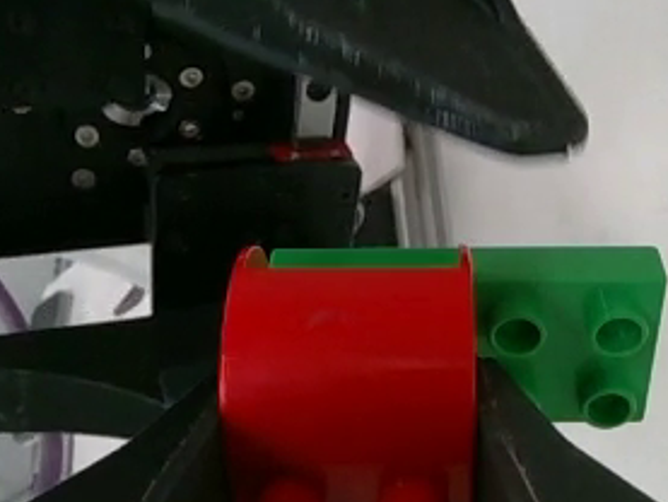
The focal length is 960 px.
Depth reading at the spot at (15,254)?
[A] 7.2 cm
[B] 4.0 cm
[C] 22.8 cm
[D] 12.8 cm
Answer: [C]
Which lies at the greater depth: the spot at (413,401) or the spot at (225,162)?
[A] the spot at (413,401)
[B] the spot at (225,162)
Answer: [B]
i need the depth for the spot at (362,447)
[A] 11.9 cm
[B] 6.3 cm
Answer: [A]
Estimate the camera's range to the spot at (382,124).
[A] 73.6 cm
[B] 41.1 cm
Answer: [A]
